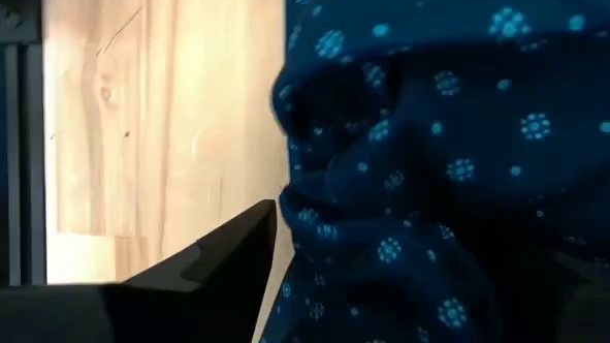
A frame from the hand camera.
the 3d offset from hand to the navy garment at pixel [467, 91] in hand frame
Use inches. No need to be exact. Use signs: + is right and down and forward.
[1, -2, -1]
